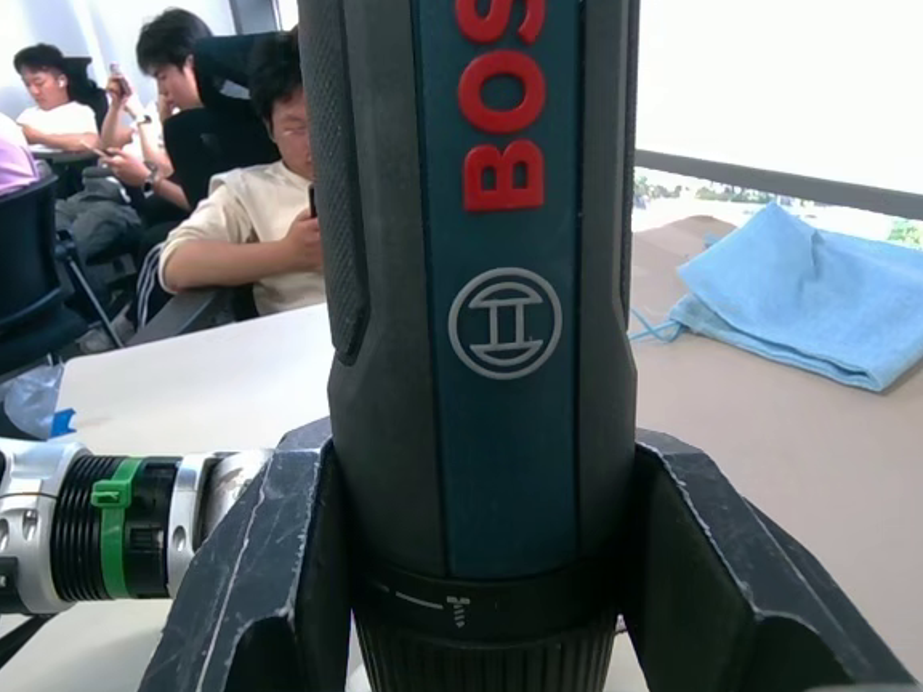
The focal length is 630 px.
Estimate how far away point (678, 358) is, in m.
0.49
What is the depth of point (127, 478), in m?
0.24
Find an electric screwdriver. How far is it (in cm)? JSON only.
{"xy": [473, 305], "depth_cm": 6.4}
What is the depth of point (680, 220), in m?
0.83
